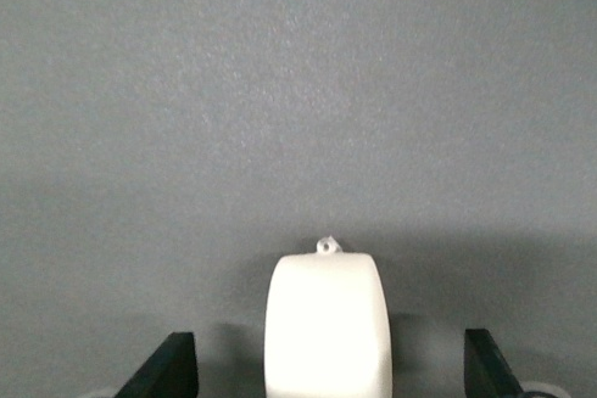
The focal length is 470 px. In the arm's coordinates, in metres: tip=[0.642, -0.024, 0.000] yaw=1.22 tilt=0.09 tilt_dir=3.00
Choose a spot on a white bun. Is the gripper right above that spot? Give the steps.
White bun: at (329, 356)
Where the gripper would land: (332, 362)
Gap right in the picture ≈ 0.001 m
Gap up in the picture ≈ 0.011 m
Picture right, in the arm's axes = (cos(yaw), sin(yaw)) = (cos(1.22), sin(1.22)) = (0.344, 0.939)
Picture up, in the arm's axes = (-sin(yaw), cos(yaw)) = (-0.939, 0.344)
Move = gap right · picture right + gap up · picture up = 0.001 · (0.344, 0.939) + 0.011 · (-0.939, 0.344) = (-0.010, 0.005) m
Goal = tip + move = (0.642, -0.024) + (-0.010, 0.005) = (0.632, -0.019) m
Length of the move = √((-0.010)² + 0.005²) = 0.011 m
Lined up (within 0.02 m)? 0.011 < 0.02, so yes
